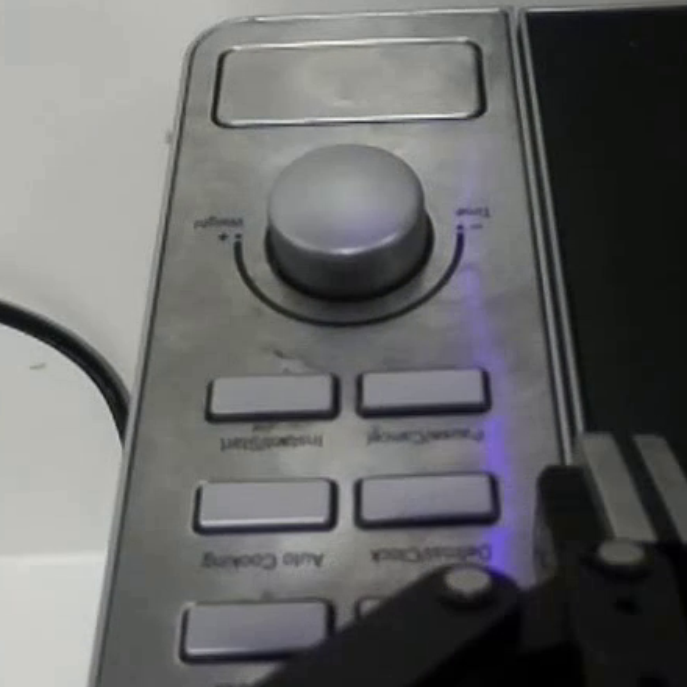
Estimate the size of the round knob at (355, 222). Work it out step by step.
Actual size: about 3.0 cm
Edges: (269, 222), (428, 222)
Apparent size = 428 - 269 = 159 px
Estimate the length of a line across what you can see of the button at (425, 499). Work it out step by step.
Actual size: about 2.3 cm
Edges: (358, 502), (495, 496)
Apparent size = sqrt((495 - 358)^2 + (502 - 496)^2) = 137 px
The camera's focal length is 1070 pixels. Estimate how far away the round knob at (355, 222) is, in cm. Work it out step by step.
Distance from the camera = focal length * actual size / apparent size = 1070 * 3.0 / 159 = 20.2 cm
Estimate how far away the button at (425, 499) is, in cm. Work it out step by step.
Distance from the camera = focal length * actual size / apparent size = 1070 * 2.3 / 137 = 18.0 cm
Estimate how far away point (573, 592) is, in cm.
11.6
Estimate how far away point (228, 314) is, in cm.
20.2
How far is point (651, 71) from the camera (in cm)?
24.1
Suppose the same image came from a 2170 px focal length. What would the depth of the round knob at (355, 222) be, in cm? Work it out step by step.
Distance from the camera = focal length * actual size / apparent size = 2170 * 3.0 / 159 = 40.9 cm
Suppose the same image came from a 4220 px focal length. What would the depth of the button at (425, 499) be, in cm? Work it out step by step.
Distance from the camera = focal length * actual size / apparent size = 4220 * 2.3 / 137 = 70.8 cm
